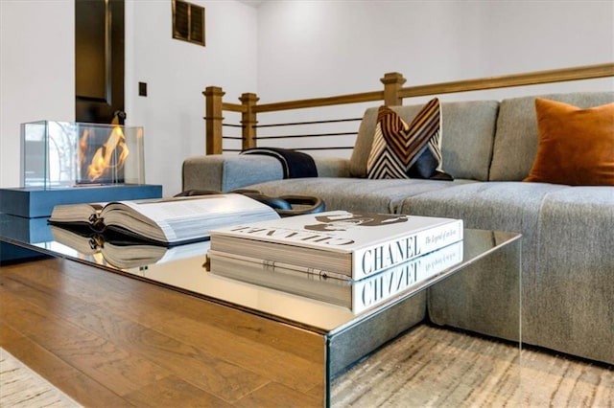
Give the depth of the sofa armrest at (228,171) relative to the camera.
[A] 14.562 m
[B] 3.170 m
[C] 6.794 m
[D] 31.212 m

B

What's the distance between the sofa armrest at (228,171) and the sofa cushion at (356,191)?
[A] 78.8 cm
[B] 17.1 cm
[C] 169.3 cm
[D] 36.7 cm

A

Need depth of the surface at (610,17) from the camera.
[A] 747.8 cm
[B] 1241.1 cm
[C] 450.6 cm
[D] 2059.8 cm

C

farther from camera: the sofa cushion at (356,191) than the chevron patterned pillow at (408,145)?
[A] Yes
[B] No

B

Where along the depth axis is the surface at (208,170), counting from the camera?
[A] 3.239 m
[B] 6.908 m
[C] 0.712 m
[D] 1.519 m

A

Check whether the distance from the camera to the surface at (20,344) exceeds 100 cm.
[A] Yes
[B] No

A

